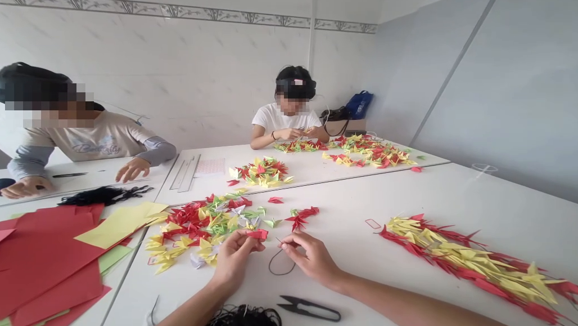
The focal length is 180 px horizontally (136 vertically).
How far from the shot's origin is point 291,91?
2.720 ft

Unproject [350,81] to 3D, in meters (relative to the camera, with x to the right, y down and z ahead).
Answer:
(0.645, -1.115, 2.012)

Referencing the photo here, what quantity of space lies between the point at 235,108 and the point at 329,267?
1.96 metres

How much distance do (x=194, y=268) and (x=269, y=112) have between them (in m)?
0.96

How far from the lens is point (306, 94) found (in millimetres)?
850

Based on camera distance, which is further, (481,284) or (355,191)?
(355,191)

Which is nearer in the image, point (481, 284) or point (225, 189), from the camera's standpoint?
point (481, 284)

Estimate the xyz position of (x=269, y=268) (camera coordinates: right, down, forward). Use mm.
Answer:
(-40, 281, 327)

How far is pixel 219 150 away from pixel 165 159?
26.8cm

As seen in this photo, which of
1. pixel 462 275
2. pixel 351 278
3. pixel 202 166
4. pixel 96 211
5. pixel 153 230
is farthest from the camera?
pixel 202 166

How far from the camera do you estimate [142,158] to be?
67.9 centimetres

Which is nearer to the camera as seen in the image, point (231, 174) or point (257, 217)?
point (257, 217)

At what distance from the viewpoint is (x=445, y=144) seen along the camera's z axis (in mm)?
1651

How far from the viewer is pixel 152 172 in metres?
0.75

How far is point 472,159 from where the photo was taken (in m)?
1.60

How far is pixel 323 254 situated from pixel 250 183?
0.41m

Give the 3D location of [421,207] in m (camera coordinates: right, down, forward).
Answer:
(0.403, 0.182, 0.530)

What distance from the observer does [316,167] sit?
786 mm

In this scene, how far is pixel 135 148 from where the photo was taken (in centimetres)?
95.8

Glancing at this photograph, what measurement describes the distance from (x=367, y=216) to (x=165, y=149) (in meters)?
0.97

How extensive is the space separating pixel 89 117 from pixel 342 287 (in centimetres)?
122.7

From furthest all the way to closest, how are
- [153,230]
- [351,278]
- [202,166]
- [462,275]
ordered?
[202,166] > [153,230] > [462,275] > [351,278]

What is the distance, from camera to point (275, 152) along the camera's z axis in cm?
95.9
